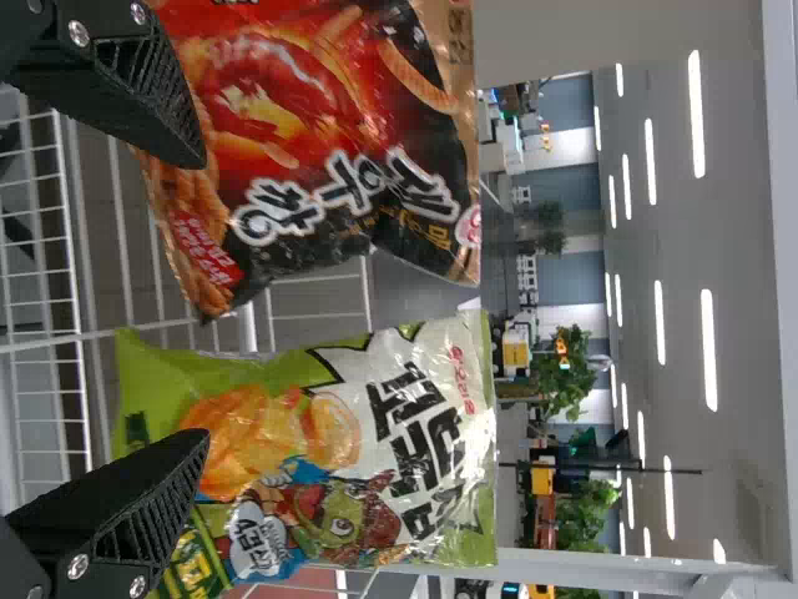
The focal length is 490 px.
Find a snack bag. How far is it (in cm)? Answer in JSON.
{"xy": [337, 105], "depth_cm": 23.5}
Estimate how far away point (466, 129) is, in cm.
25.5
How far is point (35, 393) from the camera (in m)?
0.433
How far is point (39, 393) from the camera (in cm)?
43.3
